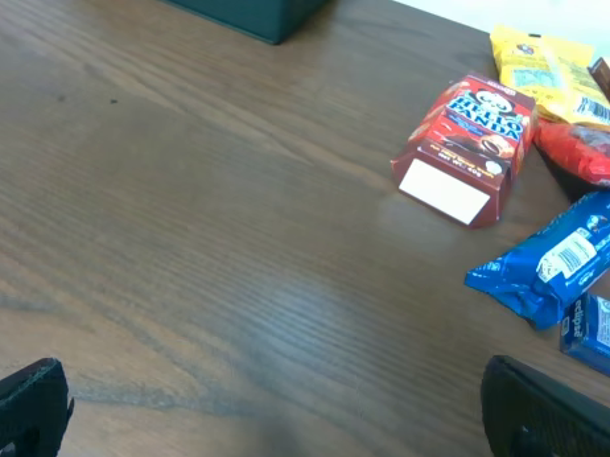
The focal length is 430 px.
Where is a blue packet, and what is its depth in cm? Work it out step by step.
Location: (545, 271)
Endpoints: (554, 220), (594, 280)
Apparent size = sqrt((594 - 554)^2 + (280 - 220)^2) = 72 px
Real size: about 4.1 cm
Distance from the camera = focal length * real size / apparent size = 430 * 4.1 / 72 = 24.5 cm
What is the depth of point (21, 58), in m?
0.339
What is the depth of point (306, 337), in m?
0.229
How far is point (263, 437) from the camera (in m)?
0.195
